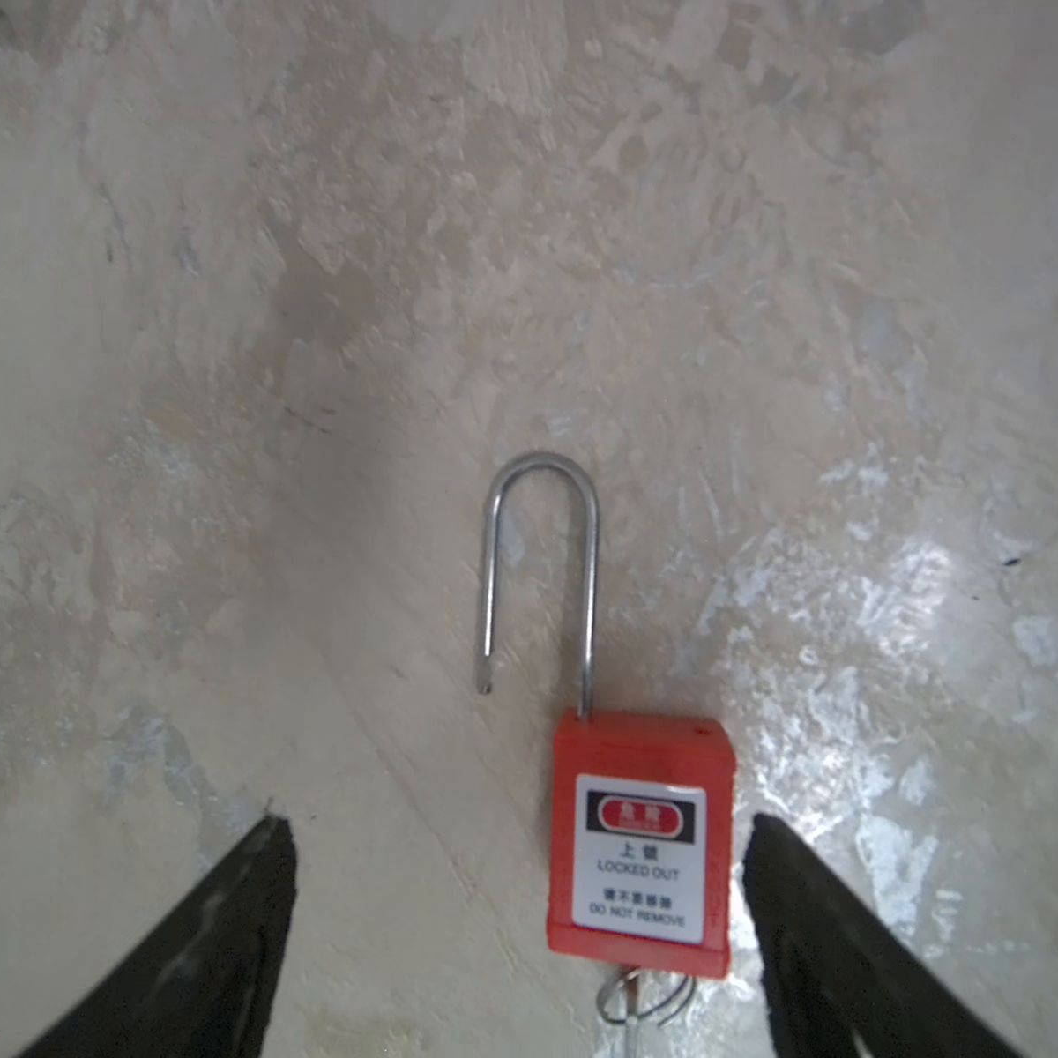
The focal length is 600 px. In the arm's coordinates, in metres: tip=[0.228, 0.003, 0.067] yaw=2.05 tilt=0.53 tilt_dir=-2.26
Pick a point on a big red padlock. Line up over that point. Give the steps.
Big red padlock: at (644, 773)
Where the gripper would land: (552, 768)
Gap right in the image ≈ 0.020 m
Gap up in the image ≈ 0.001 m
Image right, in the arm's axes = (cos(yaw), sin(yaw)) = (cos(2.05), sin(2.05)) = (-0.461, 0.887)
Image up, in the arm's axes = (-sin(yaw), cos(yaw)) = (-0.887, -0.461)
Move = gap right × image right + gap up × image up = 0.020 × (-0.461, 0.887) + 0.001 × (-0.887, -0.461) = (-0.010, 0.017) m
New position = tip + move = (0.228, 0.003) + (-0.010, 0.017) = (0.218, 0.020) m
Distance to move = √((-0.010)² + 0.017²) = 0.01972 m
Lined up already (within 0.02 m)? 0.01972 < 0.02, so yes
